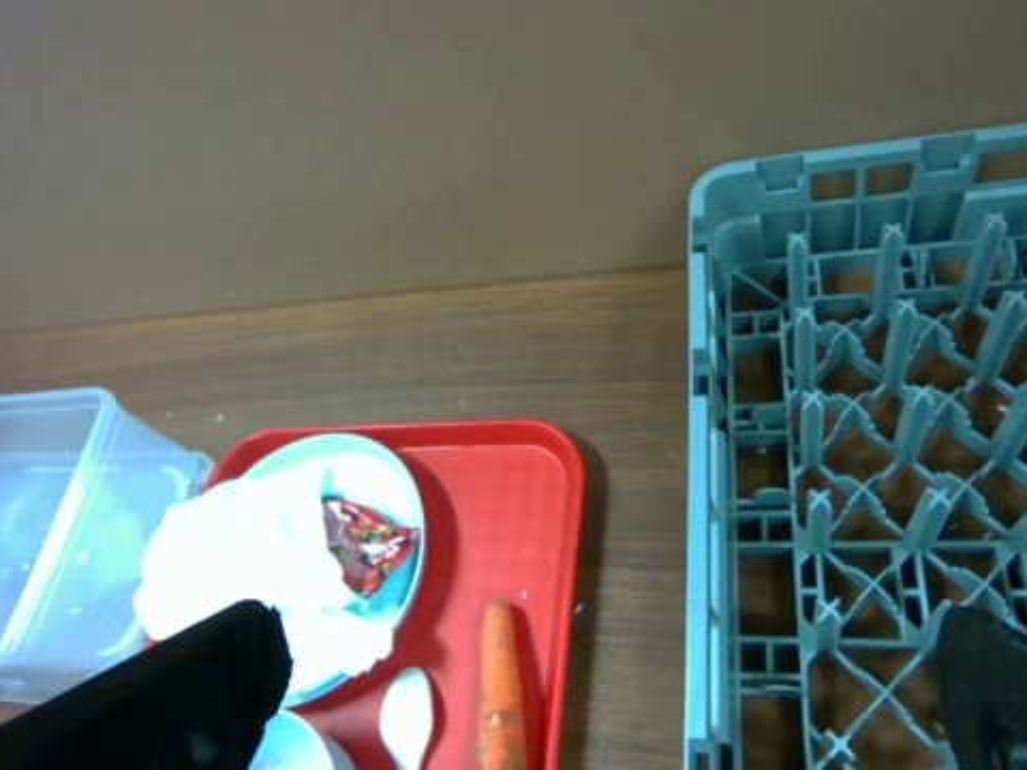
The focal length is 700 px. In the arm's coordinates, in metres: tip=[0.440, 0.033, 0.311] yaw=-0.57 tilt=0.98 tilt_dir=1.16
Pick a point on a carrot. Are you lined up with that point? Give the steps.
Carrot: at (499, 674)
Where the gripper would land if it went straight down: (731, 745)
Offset right in the picture ≈ -0.131 m
Offset up in the picture ≈ 0.040 m
Picture right, in the arm's axes = (cos(yaw), sin(yaw)) = (cos(-0.57), sin(-0.57)) = (0.842, -0.540)
Picture up, in the arm's axes = (-sin(yaw), cos(yaw)) = (0.540, 0.842)
Move = offset right · picture right + offset up · picture up = -0.131 · (0.842, -0.540) + 0.040 · (0.540, 0.842) = (-0.089, 0.104) m
Target = tip + move = (0.440, 0.033) + (-0.089, 0.104) = (0.351, 0.137) m
Distance to move = √((-0.089)² + 0.104²) = 0.137 m
Lined up (within 0.02 m)? 0.137 ≥ 0.02, so no
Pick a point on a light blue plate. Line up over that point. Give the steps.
Light blue plate: at (366, 478)
Where the gripper would land if it went straight down: (731, 745)
Offset right in the picture ≈ -0.248 m
Offset up in the picture ≈ 0.175 m
Picture right, in the arm's axes = (cos(yaw), sin(yaw)) = (cos(-0.57), sin(-0.57)) = (0.842, -0.540)
Picture up, in the arm's axes = (-sin(yaw), cos(yaw)) = (0.540, 0.842)
Move = offset right · picture right + offset up · picture up = -0.248 · (0.842, -0.540) + 0.175 · (0.540, 0.842) = (-0.114, 0.281) m
Target = tip + move = (0.440, 0.033) + (-0.114, 0.281) = (0.326, 0.314) m
Distance to move = √((-0.114)² + 0.281²) = 0.303 m
Lined up already (within 0.02 m)? 0.303 ≥ 0.02, so no
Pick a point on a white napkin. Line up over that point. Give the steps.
White napkin: at (238, 544)
Where the gripper would land if it went straight down: (731, 745)
Offset right in the picture ≈ -0.309 m
Offset up in the picture ≈ 0.118 m
Picture right, in the arm's axes = (cos(yaw), sin(yaw)) = (cos(-0.57), sin(-0.57)) = (0.842, -0.540)
Picture up, in the arm's axes = (-sin(yaw), cos(yaw)) = (0.540, 0.842)
Move = offset right · picture right + offset up · picture up = -0.309 · (0.842, -0.540) + 0.118 · (0.540, 0.842) = (-0.196, 0.266) m
Target = tip + move = (0.440, 0.033) + (-0.196, 0.266) = (0.244, 0.299) m
Distance to move = √((-0.196)² + 0.266²) = 0.330 m
Lined up already (within 0.02 m)? 0.330 ≥ 0.02, so no
